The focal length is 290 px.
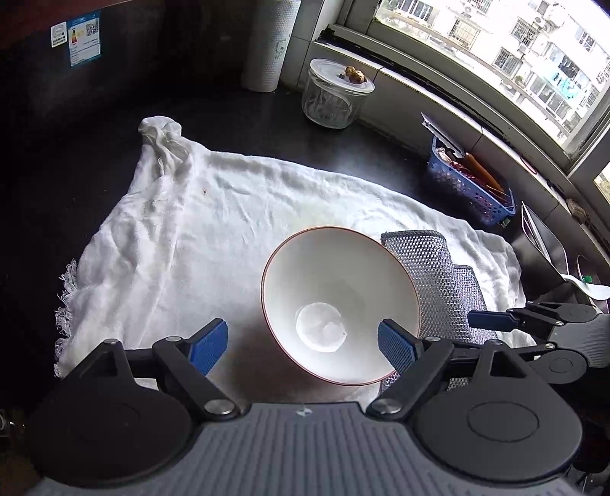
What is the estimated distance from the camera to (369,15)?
385 mm

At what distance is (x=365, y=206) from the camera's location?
1.076ft

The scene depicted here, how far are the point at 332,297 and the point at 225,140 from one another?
0.803ft

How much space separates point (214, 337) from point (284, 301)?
81mm

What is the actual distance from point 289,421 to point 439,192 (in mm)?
413

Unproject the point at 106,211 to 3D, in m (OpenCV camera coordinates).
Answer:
(-0.197, -0.042, 0.234)

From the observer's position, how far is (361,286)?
0.727 feet

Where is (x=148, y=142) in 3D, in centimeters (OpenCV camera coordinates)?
(-18.5, -13.4, 28.8)

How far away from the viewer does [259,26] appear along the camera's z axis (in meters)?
0.335

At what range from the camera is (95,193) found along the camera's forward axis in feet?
0.789

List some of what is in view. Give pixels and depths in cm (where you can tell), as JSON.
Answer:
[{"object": "blue basket", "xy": [464, 187], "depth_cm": 35.7}, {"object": "paper roll", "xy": [266, 50], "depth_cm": 36.9}, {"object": "lidded glass jar", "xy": [336, 95]}, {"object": "silver mesh scrubbing cloth", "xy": [435, 275]}, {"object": "white cloth", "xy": [228, 213], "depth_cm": 27.3}]

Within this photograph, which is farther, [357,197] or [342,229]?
[357,197]

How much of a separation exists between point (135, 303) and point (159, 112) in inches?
11.49

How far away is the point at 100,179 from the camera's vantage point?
251 mm

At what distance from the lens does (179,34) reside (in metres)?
0.348

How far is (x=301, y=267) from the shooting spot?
0.209m

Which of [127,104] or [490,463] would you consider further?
[127,104]

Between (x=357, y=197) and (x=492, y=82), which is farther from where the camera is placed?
(x=492, y=82)
